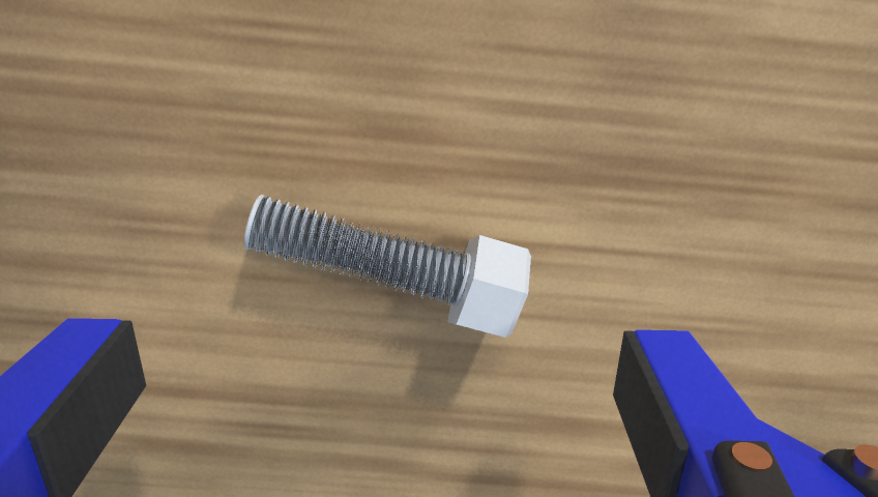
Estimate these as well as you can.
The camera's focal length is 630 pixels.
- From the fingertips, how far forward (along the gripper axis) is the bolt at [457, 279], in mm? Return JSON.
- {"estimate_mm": 22}
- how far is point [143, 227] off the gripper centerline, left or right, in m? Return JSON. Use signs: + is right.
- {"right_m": -0.054}
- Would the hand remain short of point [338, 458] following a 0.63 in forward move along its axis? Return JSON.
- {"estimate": true}
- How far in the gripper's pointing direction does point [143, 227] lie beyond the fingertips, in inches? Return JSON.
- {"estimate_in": 1.4}
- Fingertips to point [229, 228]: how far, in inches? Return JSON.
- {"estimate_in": 2.0}
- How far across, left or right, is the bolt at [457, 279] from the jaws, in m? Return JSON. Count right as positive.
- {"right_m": 0.014}
